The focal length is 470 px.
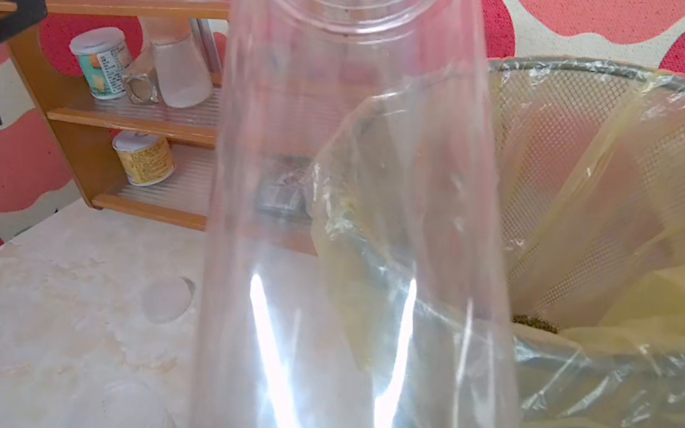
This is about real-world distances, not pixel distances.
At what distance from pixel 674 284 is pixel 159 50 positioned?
21.49 inches

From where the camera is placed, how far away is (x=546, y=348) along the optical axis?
17.0cm

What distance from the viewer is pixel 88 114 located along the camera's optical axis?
607 mm

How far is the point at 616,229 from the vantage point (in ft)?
1.181

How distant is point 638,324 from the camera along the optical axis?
180mm

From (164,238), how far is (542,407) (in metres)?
0.589

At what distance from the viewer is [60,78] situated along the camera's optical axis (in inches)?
24.74

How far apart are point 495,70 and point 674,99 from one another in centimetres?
11.2

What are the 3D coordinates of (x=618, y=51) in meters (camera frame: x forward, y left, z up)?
(0.511, -0.303, 0.167)

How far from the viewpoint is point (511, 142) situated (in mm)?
357

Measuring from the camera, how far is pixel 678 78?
0.297m

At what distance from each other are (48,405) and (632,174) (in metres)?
0.570

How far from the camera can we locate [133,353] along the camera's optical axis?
1.724 ft

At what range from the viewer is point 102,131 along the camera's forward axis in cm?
69.3

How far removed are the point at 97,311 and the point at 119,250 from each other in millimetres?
103

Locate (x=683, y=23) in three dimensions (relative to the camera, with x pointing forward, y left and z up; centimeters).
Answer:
(46.6, -34.2, 17.9)

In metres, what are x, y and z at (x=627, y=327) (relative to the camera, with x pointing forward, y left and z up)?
(0.176, -0.105, -0.039)

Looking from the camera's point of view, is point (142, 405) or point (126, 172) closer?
point (142, 405)

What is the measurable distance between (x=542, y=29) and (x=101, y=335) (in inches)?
24.02
